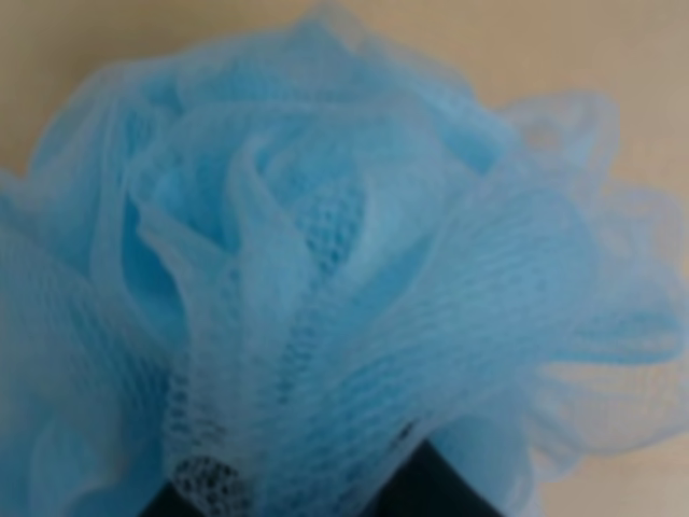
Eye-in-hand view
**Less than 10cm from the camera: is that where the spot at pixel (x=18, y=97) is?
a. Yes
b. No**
b

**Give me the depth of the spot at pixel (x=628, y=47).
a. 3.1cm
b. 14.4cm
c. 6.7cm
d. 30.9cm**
d

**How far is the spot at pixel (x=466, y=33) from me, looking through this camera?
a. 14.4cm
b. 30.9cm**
b

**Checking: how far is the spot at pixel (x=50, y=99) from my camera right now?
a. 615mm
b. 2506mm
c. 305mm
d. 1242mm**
c

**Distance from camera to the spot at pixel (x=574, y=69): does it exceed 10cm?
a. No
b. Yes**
b

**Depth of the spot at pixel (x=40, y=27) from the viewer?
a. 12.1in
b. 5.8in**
a

